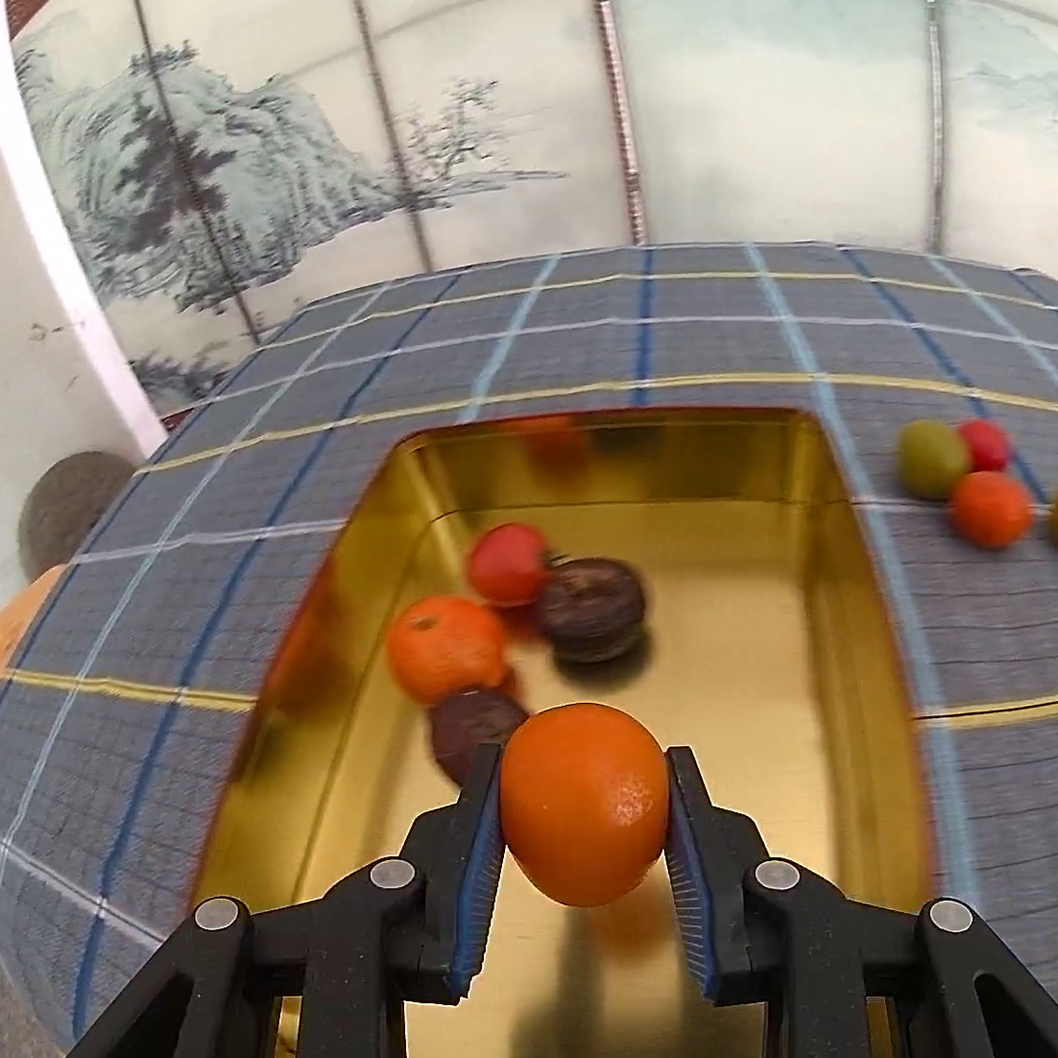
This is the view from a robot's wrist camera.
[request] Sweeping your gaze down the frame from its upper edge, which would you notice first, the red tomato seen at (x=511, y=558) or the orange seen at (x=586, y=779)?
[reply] the red tomato
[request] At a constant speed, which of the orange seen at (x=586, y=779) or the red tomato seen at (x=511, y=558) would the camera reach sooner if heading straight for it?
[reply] the orange
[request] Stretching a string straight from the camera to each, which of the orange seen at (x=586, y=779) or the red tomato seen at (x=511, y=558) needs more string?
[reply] the red tomato
